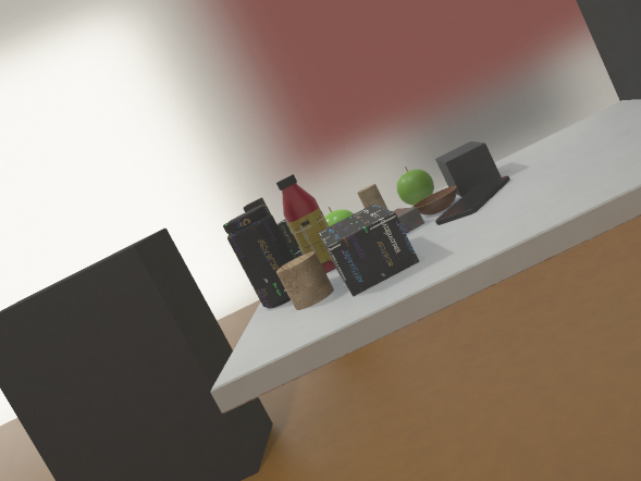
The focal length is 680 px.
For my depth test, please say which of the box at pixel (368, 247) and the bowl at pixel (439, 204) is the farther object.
the bowl
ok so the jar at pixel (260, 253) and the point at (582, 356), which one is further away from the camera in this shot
the point at (582, 356)
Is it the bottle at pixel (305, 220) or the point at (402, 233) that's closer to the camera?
the point at (402, 233)
